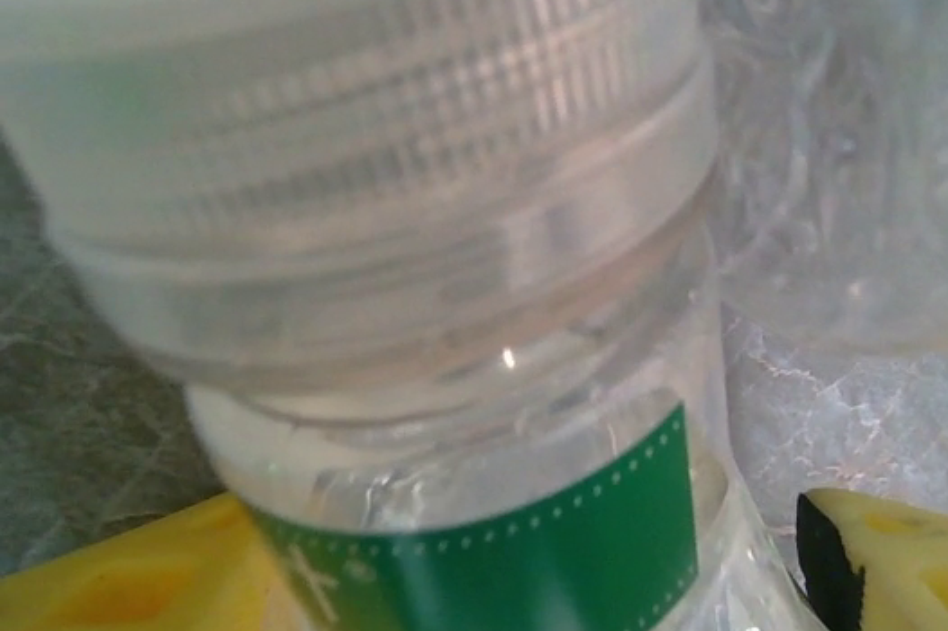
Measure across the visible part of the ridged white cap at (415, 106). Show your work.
Real size ~ 7.9 cm
Edge pixels: (41, 193), (701, 41)
Apparent size = sqrt((701 - 41)**2 + (193 - 41)**2) = 677 px
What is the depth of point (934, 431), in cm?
19.4
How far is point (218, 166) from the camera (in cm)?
6.6
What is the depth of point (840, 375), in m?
0.154
